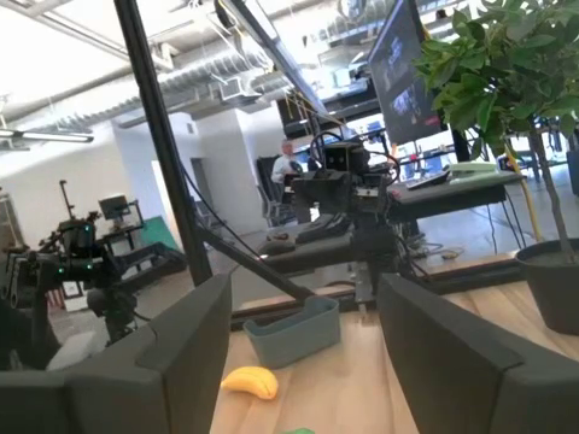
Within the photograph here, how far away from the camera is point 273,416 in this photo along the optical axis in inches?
19.08

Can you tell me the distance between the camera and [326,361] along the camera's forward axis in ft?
1.955

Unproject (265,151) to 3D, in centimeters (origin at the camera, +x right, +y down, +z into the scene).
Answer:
(-32.5, -88.9, 531.1)

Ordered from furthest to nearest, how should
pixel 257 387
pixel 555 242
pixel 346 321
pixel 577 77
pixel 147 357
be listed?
pixel 346 321
pixel 555 242
pixel 257 387
pixel 577 77
pixel 147 357

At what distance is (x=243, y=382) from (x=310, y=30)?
4362 mm

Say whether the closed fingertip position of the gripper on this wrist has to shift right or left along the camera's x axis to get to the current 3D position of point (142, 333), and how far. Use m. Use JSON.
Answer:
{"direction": "left", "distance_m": 0.032}

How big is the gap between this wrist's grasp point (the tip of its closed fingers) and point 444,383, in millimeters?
43

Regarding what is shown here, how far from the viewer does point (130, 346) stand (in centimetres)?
6.4

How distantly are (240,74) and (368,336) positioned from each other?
16.003 ft

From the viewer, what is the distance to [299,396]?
1.694 feet

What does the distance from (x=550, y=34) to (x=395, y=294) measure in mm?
459

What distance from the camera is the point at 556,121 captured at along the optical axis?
479 mm

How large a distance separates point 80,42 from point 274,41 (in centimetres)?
192.8

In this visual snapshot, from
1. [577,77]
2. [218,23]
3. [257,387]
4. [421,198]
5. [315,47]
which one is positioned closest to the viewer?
[577,77]

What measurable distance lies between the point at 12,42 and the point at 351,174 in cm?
416.2

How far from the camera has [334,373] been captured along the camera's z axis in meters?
0.554

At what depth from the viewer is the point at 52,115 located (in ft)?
15.119

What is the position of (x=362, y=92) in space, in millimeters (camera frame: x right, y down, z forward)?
(939, -1615, 5116)

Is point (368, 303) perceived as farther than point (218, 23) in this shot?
No

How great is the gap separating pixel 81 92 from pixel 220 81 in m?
1.682

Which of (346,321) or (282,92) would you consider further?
(282,92)

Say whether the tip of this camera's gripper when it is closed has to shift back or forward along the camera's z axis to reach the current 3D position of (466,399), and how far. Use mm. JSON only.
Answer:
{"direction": "back", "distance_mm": 41}

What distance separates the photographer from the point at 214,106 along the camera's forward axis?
5.244 meters

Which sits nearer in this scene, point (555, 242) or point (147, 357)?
point (147, 357)

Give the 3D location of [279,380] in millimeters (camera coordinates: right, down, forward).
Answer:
(-16, 240, 572)

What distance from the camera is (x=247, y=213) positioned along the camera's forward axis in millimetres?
5287

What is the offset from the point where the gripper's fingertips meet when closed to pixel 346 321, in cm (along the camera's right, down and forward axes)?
(9.9, 17.3, 61.4)
